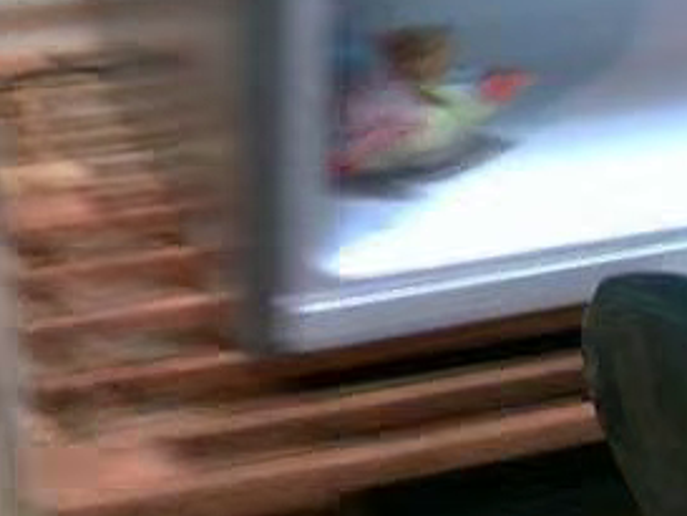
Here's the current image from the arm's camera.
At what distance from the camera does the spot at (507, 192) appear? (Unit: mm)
501 millimeters
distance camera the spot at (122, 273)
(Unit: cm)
50.5 centimeters
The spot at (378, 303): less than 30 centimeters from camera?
no
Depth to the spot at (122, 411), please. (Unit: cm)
42.2 centimeters
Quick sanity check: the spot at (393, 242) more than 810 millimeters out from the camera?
no
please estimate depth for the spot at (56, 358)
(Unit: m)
0.450 meters
